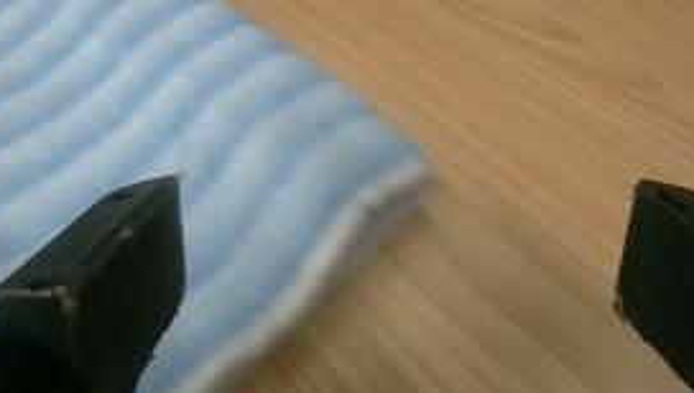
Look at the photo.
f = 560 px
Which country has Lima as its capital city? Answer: Lima is the capital of Peru.
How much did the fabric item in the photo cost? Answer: The photo doesn't show its price, so I can't tell.
Is it pixel <674, 8> or pixel <121, 294> that's farther from the camera? Format: JSON Answer: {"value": "pixel <674, 8>"}
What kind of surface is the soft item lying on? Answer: A wooden surface
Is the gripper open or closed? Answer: The gripper is open, with its two jaws apart.
Would you say pixel <31, 335> or the cloth at <59, 95> is farther from the camera? Format: JSON Answer: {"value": "cloth at <59, 95>"}
How far is pixel <54, 123> from me, looking through this camera in inches? Format: JSON Answer: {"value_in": 7.7}
